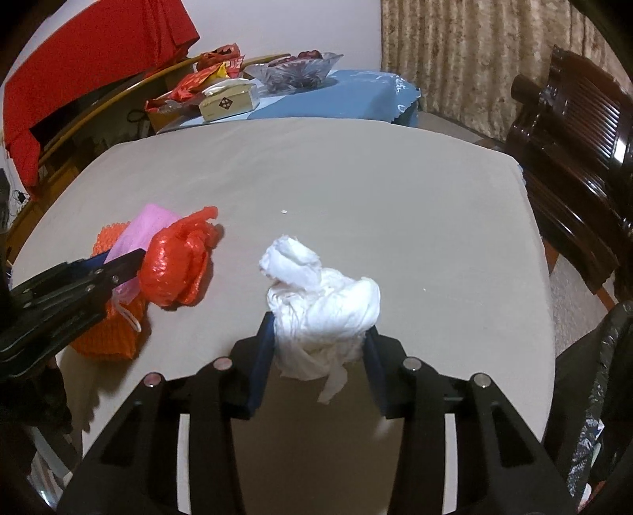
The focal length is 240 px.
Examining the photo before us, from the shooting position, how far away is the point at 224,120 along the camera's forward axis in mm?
422

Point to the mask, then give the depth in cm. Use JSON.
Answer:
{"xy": [146, 226], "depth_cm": 16.2}

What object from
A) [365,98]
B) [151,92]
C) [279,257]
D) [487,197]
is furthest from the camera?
[151,92]

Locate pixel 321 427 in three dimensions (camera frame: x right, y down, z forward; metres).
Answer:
(0.002, 0.088, 0.105)

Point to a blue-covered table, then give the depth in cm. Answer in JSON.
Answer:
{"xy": [348, 91], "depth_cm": 47.3}

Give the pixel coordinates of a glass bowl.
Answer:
(297, 69)

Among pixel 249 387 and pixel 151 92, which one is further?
pixel 151 92

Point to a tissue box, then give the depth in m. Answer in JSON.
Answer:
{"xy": [228, 101], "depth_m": 0.403}

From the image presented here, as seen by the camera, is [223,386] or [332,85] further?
[332,85]

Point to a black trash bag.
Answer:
(605, 376)

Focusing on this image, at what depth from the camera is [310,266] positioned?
4.31 inches

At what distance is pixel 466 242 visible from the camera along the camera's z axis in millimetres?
169

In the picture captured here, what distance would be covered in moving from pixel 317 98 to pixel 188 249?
0.465 meters

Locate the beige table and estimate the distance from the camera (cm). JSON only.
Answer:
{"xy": [356, 178], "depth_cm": 22.8}

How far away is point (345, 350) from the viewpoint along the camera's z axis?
106 mm

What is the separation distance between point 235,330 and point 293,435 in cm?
7.5

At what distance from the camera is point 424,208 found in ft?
0.641

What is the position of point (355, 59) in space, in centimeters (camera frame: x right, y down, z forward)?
(32.5, -175.9, 157.0)

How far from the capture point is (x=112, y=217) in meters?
0.263

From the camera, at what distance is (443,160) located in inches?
9.61

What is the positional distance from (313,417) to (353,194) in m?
0.180

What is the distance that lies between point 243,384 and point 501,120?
2.087m

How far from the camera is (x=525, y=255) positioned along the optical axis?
15.4 cm
